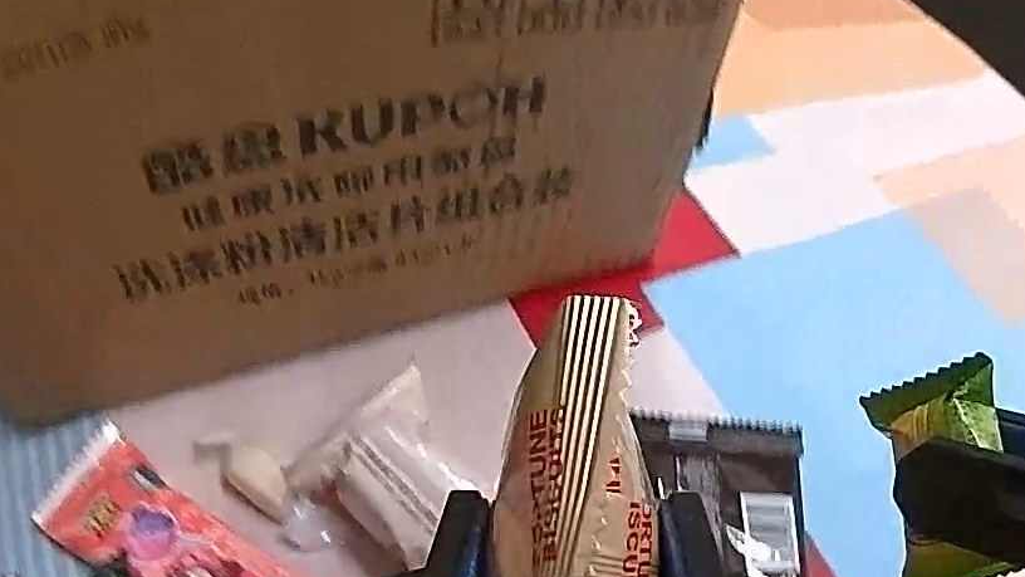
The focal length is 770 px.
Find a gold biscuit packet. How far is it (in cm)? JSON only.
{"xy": [570, 567], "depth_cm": 9.4}
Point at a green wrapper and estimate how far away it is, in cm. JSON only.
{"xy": [947, 404], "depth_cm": 14.2}
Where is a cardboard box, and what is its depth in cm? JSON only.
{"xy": [221, 68], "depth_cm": 14.8}
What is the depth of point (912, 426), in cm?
14.7
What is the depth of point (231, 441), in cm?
21.3
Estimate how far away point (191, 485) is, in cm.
20.6
